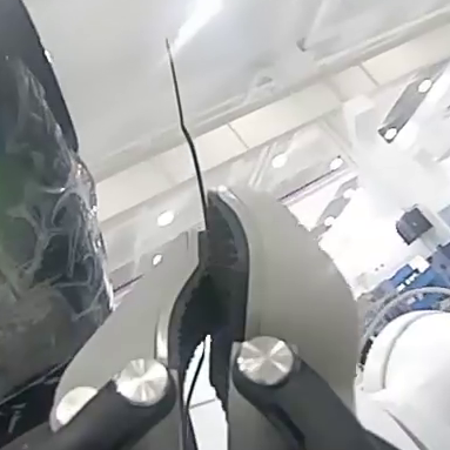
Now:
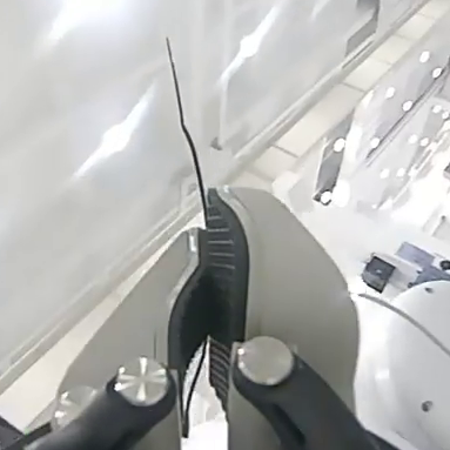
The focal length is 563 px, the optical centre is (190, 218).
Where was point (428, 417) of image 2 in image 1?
out of view
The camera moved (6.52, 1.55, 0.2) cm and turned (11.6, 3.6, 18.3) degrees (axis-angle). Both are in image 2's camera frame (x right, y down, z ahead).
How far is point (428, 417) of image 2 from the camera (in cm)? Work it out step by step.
In image 1: out of view, so can't triangulate
Estimated depth: about 30.0 cm
